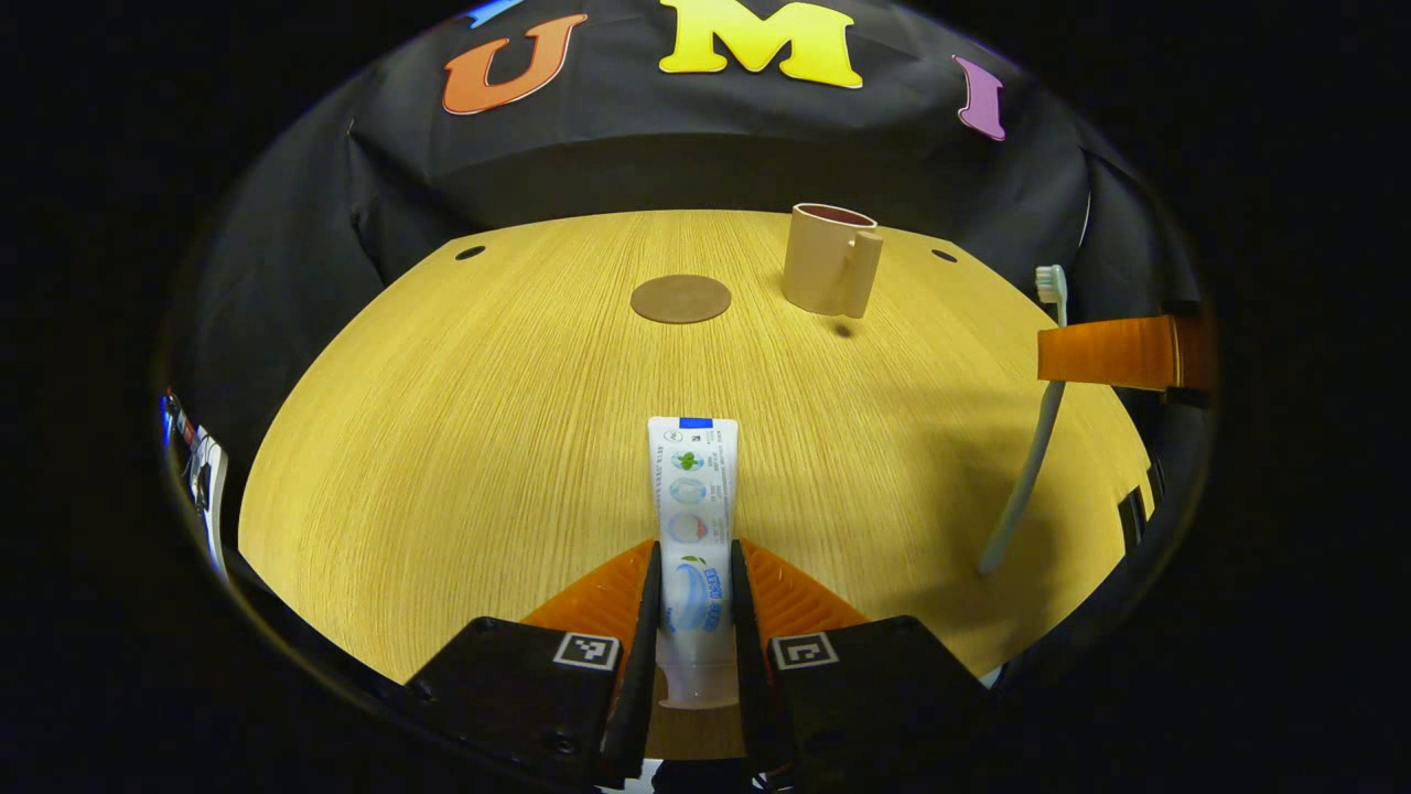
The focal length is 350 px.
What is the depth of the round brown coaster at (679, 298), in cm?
31.5
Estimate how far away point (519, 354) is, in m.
0.250
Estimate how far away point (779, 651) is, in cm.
6.2
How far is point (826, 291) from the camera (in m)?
0.269
